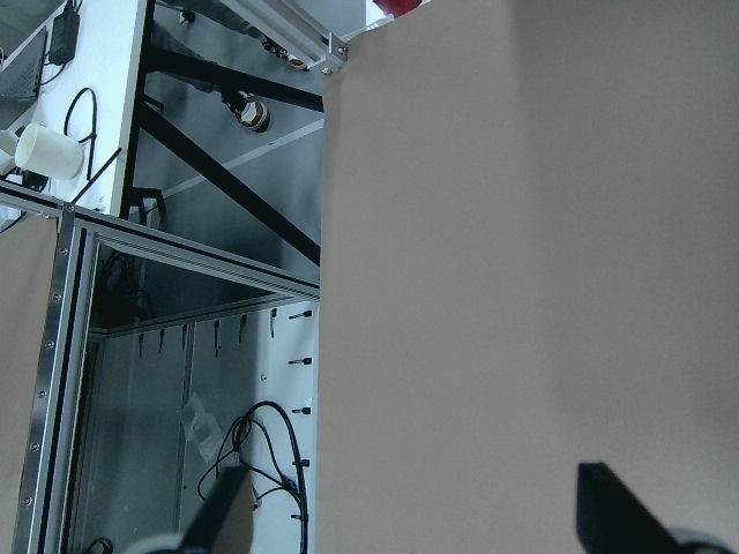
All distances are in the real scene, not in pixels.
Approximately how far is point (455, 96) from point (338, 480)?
1.044 feet

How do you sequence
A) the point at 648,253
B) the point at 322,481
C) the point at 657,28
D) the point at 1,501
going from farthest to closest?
the point at 1,501
the point at 322,481
the point at 657,28
the point at 648,253

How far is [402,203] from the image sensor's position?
46.8 cm

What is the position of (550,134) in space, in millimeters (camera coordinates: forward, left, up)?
(404, -94, 102)

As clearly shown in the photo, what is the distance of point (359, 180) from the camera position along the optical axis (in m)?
0.500

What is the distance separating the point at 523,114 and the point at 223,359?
1.262 meters

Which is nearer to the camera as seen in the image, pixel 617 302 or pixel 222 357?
pixel 617 302

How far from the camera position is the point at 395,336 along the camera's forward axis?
43.8 cm

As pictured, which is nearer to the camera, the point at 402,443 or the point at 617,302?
the point at 617,302

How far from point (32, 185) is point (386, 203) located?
92.3 cm

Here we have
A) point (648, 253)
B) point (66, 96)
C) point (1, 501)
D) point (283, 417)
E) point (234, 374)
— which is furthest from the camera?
point (234, 374)

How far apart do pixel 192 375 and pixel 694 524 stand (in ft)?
4.836

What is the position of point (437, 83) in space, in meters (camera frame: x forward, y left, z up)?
(0.477, -0.015, 0.163)

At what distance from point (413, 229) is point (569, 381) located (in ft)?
0.581

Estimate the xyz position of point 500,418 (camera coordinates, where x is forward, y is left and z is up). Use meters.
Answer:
(0.368, -0.053, -0.093)

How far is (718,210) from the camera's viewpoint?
32.8 centimetres

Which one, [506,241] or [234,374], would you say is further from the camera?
[234,374]

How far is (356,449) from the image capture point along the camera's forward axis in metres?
0.428

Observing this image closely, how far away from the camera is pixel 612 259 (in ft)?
1.171

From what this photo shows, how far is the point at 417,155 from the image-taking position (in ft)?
1.545

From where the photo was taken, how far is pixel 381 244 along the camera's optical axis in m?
0.471

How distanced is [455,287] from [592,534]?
311 mm

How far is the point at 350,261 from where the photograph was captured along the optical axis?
48.5 cm
